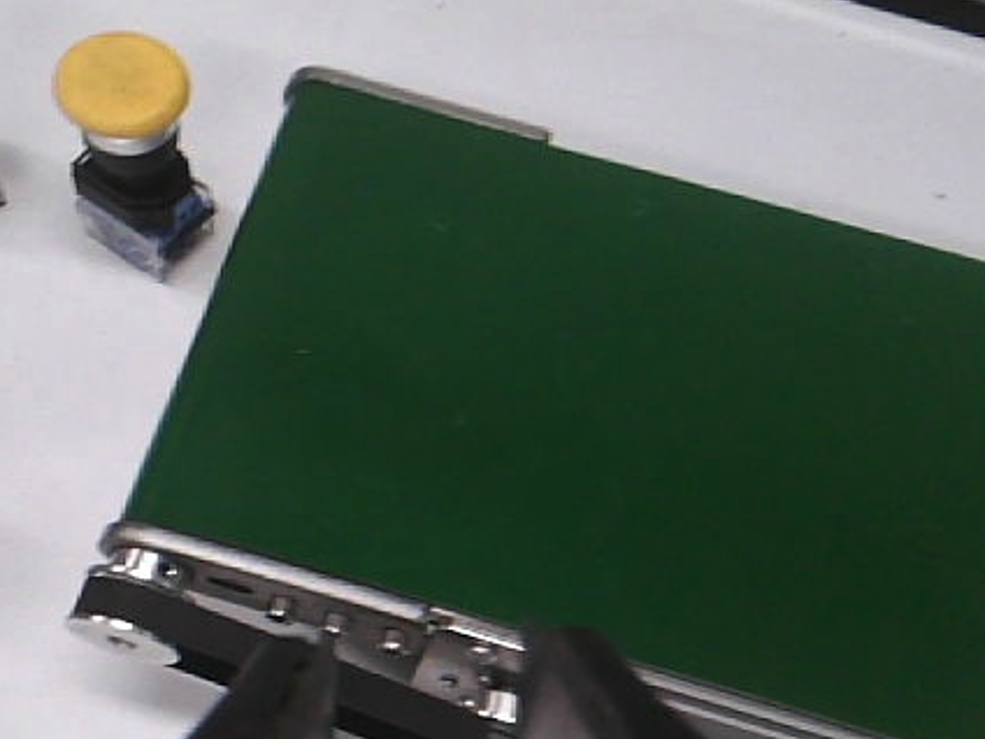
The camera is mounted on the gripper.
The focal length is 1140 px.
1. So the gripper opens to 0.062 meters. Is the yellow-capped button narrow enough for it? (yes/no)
yes
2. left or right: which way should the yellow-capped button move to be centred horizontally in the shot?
right
